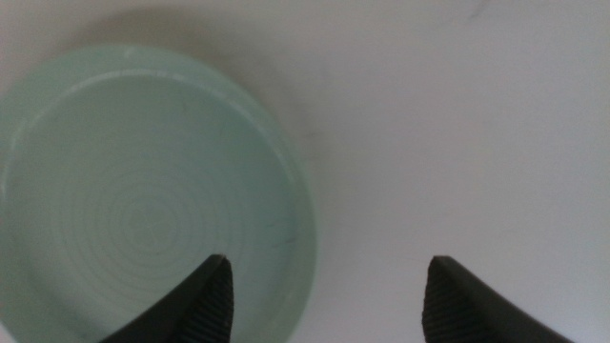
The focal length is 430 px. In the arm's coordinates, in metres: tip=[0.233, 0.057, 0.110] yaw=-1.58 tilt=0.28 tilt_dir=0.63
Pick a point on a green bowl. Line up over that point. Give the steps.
Green bowl: pixel (143, 199)
Going straight down, the gripper lands at: (353, 207)
Offset right in the image ≈ -0.108 m
Offset up in the image ≈ 0.002 m
Image right, in the arm's axes = (cos(yaw), sin(yaw)) = (cos(-1.58), sin(-1.58)) = (-0.009, -1.000)
Image up, in the arm's axes = (-sin(yaw), cos(yaw)) = (1.000, -0.009)
Move = offset right * image right + offset up * image up = -0.108 * (-0.009, -1.000) + 0.002 * (1.000, -0.009) = (0.003, 0.108) m
Target = tip + move = (0.233, 0.057) + (0.003, 0.108) = (0.236, 0.165) m
Distance to move = sqrt(0.003^2 + 0.108^2) = 0.108 m
Lined up to begin with (within 0.02 m)? 0.108 >= 0.02, so no
